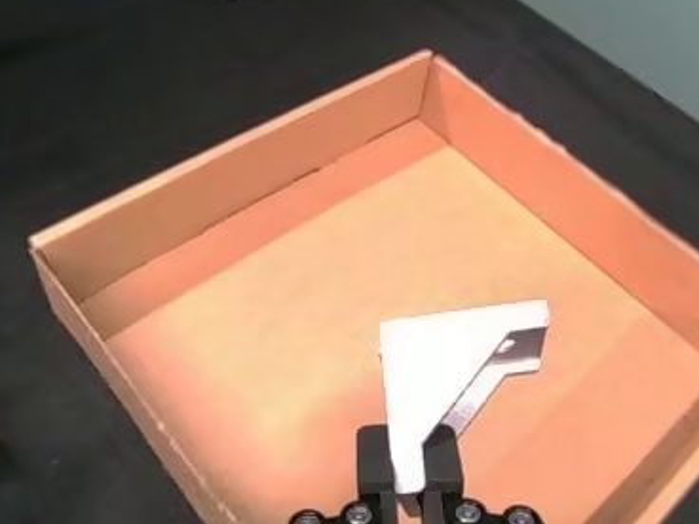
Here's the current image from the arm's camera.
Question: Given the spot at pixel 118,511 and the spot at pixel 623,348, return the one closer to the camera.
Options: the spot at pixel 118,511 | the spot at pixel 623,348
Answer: the spot at pixel 118,511

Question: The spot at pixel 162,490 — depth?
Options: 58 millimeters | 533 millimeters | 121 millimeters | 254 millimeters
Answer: 254 millimeters

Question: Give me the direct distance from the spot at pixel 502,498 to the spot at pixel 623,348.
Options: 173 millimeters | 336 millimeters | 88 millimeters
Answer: 88 millimeters

